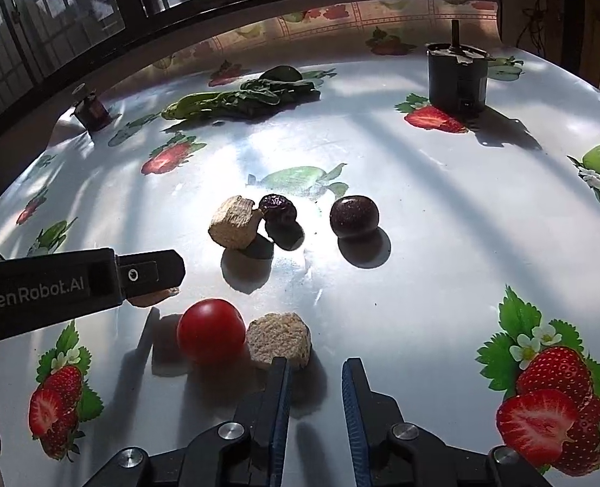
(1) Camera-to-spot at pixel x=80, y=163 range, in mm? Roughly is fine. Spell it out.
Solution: four hundred thirteen millimetres
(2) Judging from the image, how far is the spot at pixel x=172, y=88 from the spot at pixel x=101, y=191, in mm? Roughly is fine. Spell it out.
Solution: three hundred twenty-three millimetres
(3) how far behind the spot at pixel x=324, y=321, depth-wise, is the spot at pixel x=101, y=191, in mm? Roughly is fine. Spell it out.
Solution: one hundred sixty-one millimetres
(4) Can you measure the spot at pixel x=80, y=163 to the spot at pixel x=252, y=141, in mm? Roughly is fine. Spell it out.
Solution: three hundred eleven millimetres
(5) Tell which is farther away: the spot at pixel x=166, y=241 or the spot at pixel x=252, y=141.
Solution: the spot at pixel x=252, y=141
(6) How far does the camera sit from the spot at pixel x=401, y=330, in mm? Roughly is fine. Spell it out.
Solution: one hundred thirty-eight millimetres
